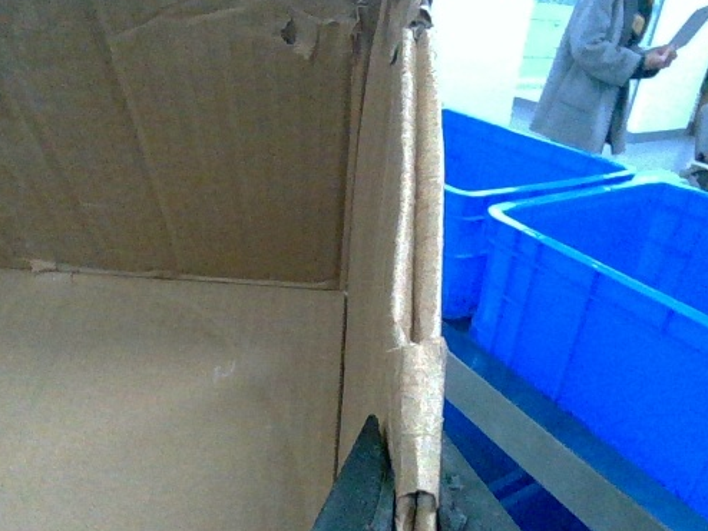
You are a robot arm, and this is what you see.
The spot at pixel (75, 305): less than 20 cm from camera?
no

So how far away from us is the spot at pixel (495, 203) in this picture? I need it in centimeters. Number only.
62.7

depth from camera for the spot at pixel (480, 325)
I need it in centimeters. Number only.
65.1

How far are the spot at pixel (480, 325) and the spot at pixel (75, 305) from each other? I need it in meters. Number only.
0.456

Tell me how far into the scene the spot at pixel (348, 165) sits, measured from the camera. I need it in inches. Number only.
9.3

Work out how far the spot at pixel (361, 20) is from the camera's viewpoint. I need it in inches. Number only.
7.4

